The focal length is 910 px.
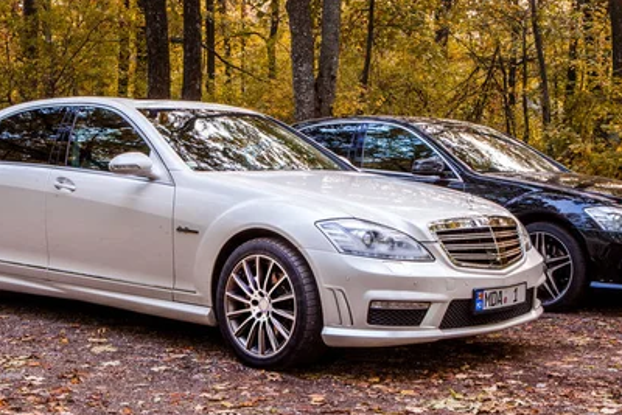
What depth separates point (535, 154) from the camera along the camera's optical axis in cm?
916

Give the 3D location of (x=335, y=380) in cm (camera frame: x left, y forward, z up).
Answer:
(-14, 530, -100)

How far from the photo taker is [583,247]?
7559mm

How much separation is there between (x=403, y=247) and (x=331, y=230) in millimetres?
419

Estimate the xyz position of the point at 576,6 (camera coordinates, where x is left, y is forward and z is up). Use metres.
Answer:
(-5.71, 19.57, 4.32)

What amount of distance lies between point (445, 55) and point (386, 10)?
5.64 ft

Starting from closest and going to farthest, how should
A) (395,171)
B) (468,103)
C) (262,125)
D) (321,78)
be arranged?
(262,125) → (395,171) → (321,78) → (468,103)

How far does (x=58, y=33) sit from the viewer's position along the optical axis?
17.6 m

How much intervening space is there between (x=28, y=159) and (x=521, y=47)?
476 inches

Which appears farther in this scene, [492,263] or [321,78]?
[321,78]

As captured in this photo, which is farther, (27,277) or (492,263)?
(27,277)

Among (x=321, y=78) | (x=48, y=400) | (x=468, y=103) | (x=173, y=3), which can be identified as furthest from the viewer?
(x=173, y=3)

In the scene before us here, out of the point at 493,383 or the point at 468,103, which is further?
the point at 468,103

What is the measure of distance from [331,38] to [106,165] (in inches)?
311

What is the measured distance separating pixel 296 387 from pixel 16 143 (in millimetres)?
3326

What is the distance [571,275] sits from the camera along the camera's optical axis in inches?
299

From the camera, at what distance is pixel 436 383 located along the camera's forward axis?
528cm

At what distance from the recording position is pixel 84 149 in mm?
6560

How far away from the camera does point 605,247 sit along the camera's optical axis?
7.44 meters

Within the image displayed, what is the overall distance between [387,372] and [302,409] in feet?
3.31

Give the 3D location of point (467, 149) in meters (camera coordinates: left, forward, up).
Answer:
(-1.45, 8.49, 0.54)

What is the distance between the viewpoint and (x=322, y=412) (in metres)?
4.63

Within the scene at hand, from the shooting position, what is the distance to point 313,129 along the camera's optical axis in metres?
9.21
